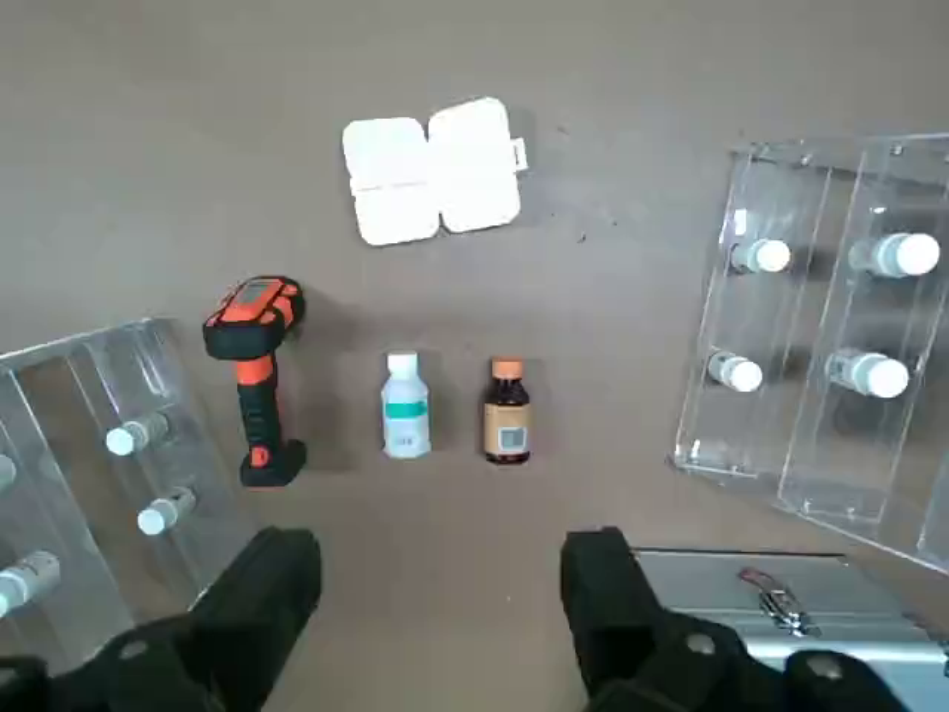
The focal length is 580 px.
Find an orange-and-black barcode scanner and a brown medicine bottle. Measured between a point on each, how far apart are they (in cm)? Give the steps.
Orange-and-black barcode scanner: pixel (255, 373), depth: about 50.7 cm
Brown medicine bottle: pixel (504, 413), depth: about 53.7 cm
Offset in the image plane: about 22.5 cm
Depth offset = 53.7 - 50.7 = 3.0 cm
Total distance = sqrt(offset in the image plane^2 + depth offset^2) = sqrt(22.5^2 + 3.0^2) = 22.7 cm
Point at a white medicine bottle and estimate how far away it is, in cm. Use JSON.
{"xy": [404, 404], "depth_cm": 53.8}
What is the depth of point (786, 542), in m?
0.587
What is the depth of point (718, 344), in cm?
55.6
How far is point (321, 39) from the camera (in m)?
0.523
